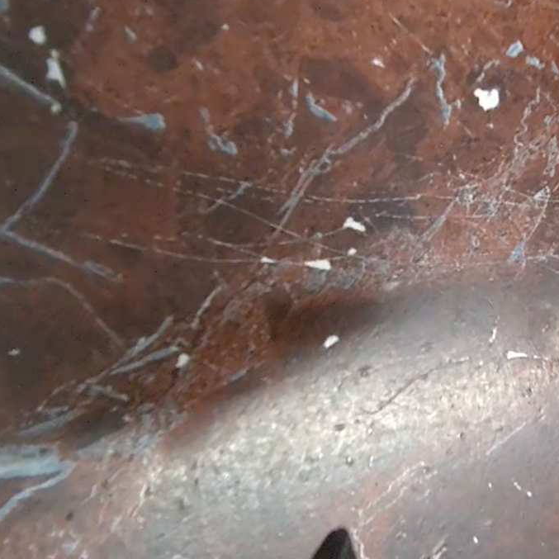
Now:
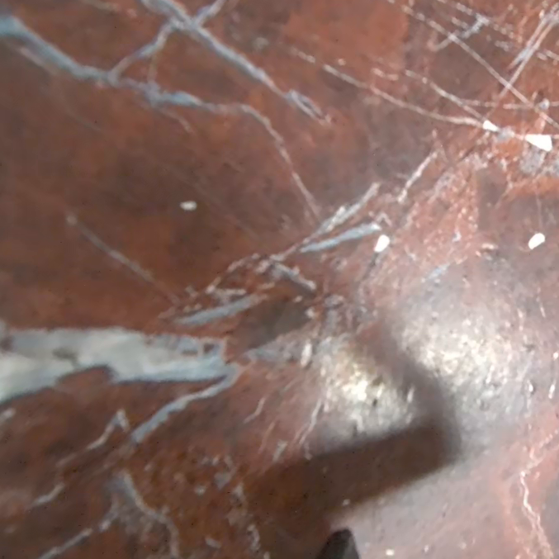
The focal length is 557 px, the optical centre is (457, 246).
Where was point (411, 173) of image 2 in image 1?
[200, 305]
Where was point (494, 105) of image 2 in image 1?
[268, 244]
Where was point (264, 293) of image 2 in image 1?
[84, 407]
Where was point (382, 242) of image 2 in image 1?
[182, 359]
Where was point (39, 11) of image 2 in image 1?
out of view
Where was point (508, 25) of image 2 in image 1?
[270, 183]
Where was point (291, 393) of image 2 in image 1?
[119, 479]
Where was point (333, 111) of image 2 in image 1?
[124, 270]
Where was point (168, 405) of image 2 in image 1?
[16, 495]
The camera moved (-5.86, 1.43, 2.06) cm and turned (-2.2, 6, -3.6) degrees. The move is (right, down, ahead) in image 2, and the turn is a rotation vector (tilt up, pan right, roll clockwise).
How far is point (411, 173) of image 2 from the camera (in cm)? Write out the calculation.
Same point in image 1: (200, 305)
Lens distortion: small
Without the rotation = (200, 305) rotated by (2.2, -6, 3.6) degrees = (124, 267)
Disparity in x = 124 - 411 = -287 px
Pixels from centre = 124 - 457 = -333 px
Depth = (focal length * move right - pixels from centre * move ahead) / disparity = (557 * (-5.86) - (-333) * 2.06) / (-287) = (-3264.02 - (-685.98)) / (-287) = -2578.04 / (-287) = 9.0 cm
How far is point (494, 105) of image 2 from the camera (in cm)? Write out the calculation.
Same point in image 1: (268, 244)
Lens distortion: small, but non-square pixels can throw off triangulation
Estimated depth: about 9.4 cm
